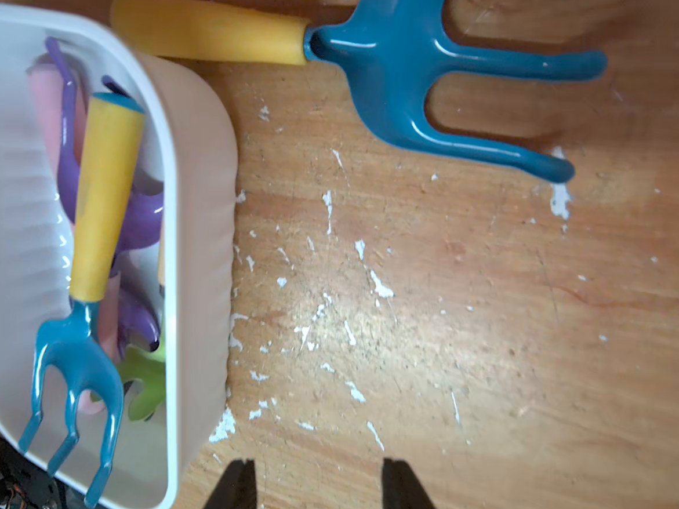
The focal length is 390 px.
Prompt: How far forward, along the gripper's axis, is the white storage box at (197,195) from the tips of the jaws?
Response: 103mm

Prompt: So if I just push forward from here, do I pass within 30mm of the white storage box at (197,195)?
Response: no

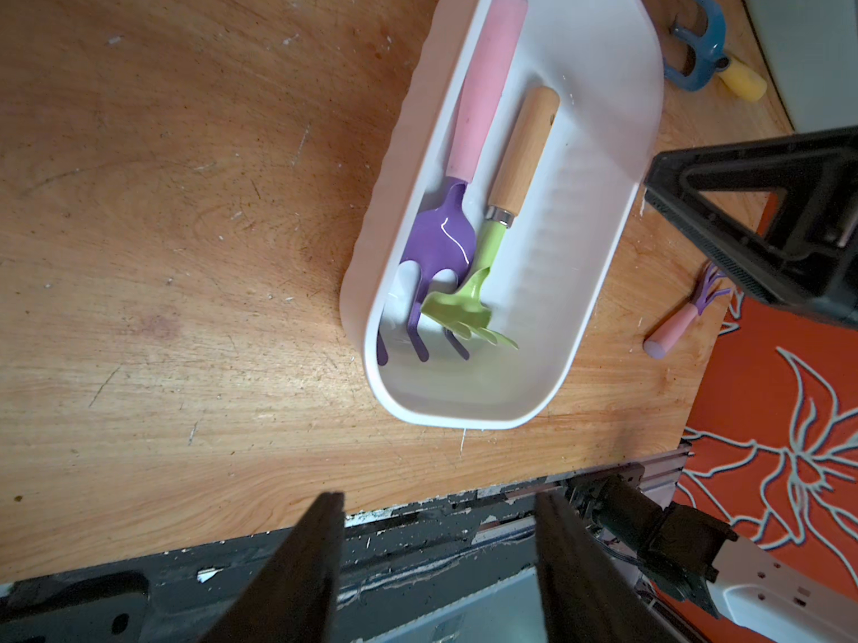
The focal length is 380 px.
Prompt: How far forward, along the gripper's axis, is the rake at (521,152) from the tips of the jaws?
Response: 199mm

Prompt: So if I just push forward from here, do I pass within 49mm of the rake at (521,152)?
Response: no

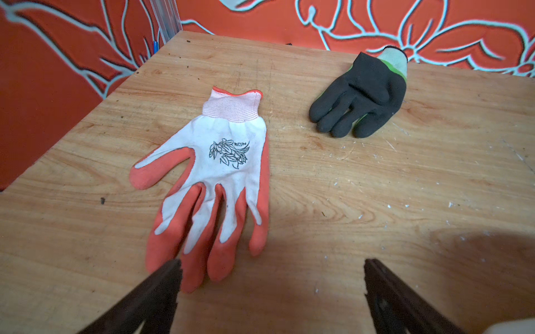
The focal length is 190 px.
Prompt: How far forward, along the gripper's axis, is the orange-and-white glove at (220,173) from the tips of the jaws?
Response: 92mm

